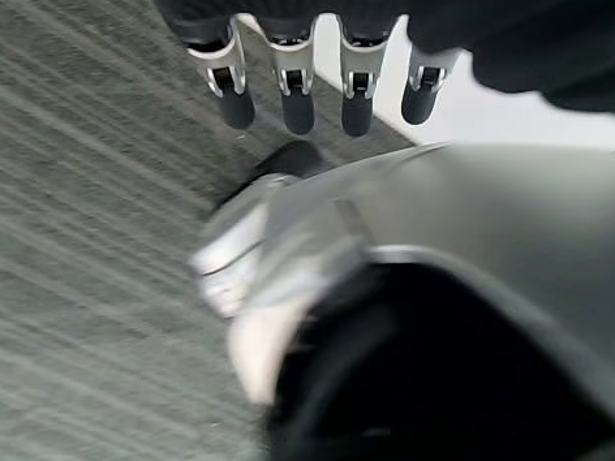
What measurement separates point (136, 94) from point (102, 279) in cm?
26.1

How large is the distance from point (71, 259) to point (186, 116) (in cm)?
25.1

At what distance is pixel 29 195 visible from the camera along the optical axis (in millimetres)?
584

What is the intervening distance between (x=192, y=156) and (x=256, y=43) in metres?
0.191

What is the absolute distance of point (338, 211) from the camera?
14.3cm

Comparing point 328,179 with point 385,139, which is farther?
point 385,139

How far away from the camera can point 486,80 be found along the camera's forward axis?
0.079 meters

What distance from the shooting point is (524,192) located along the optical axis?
10.6 cm

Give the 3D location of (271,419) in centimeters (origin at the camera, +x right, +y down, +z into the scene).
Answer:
(-0.9, 4.9, 10.7)

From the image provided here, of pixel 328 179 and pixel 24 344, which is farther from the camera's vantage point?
pixel 24 344

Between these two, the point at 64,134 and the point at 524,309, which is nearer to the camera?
the point at 524,309

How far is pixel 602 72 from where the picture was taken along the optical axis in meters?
0.073

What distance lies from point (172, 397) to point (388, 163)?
1.895 ft

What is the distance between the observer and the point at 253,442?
63.7 cm

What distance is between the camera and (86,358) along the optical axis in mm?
604

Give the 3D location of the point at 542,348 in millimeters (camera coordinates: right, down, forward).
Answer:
(48, 24, 78)

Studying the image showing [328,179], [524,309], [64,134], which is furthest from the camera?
[64,134]

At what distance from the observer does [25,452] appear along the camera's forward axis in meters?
0.600

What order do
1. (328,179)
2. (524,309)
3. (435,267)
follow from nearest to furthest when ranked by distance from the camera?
(524,309), (435,267), (328,179)

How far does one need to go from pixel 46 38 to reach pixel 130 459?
59.1cm

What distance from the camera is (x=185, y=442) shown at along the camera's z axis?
2.047ft

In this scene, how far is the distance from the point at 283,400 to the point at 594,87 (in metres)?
0.103

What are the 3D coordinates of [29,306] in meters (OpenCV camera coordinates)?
(-0.368, 0.101, 0.592)
